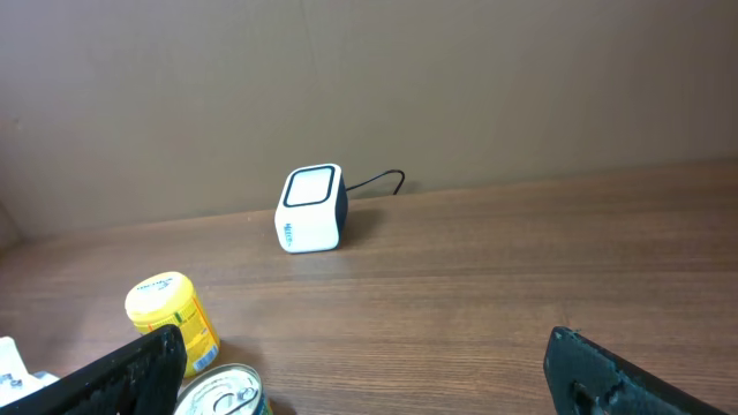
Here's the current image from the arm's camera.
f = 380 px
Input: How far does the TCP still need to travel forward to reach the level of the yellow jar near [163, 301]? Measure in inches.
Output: 7.6 in
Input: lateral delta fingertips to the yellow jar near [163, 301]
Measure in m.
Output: 0.182 m left
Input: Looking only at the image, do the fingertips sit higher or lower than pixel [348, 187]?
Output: lower
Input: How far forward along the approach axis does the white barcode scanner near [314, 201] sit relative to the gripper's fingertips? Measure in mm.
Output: 409 mm
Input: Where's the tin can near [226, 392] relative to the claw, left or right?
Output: left
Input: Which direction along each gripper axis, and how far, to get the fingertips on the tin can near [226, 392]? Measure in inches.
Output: 4.4 in left, 7.3 in down, 5.3 in forward
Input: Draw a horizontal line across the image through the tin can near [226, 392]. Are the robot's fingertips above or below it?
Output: above
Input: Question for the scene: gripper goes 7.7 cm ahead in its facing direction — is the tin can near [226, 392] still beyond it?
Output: yes
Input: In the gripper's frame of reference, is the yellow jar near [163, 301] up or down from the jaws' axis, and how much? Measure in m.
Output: 0.144 m down
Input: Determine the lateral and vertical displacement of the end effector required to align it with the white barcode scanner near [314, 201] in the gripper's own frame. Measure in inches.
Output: 2.9 in left, 5.5 in down
